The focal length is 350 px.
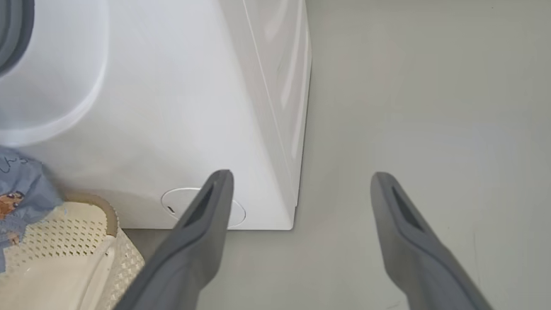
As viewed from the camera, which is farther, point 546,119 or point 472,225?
point 546,119

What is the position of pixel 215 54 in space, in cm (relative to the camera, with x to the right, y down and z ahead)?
(-4.4, -7.3, 25.0)

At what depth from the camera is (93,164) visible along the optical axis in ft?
1.276

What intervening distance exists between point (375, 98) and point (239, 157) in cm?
33.4

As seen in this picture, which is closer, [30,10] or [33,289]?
[30,10]

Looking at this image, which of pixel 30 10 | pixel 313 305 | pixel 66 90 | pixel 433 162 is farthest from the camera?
pixel 433 162

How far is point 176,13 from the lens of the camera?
0.227m

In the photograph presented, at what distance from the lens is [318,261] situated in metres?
0.437

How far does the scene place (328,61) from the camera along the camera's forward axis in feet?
2.203

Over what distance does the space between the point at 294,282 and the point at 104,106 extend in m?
0.287

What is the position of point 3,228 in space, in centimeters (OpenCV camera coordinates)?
(-28.2, 7.7, 37.2)

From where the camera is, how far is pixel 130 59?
0.264 meters

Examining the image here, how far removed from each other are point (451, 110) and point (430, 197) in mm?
167

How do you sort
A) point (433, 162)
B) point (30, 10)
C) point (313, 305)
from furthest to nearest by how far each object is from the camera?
point (433, 162) > point (313, 305) > point (30, 10)

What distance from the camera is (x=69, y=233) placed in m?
0.489

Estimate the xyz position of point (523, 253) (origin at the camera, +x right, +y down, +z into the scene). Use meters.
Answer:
(0.280, 0.112, 0.388)

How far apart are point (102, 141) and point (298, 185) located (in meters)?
0.252

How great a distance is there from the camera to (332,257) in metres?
0.437

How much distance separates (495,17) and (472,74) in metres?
0.191

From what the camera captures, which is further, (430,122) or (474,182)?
(430,122)

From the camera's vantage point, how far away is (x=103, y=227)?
455mm

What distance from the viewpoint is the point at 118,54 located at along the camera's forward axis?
261mm
